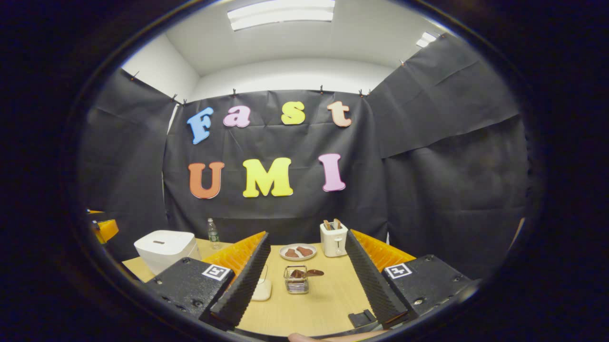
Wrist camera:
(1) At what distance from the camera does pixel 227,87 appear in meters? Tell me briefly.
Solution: Pixel 227,87 has a depth from the camera of 1.487 m.
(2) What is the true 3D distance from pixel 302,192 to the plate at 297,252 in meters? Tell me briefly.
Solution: Measured in 3D, the distance from pixel 302,192 to the plate at 297,252 is 0.481 m.
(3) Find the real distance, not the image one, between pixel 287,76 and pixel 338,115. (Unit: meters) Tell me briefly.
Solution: The real-world distance between pixel 287,76 and pixel 338,115 is approximately 0.934 m.
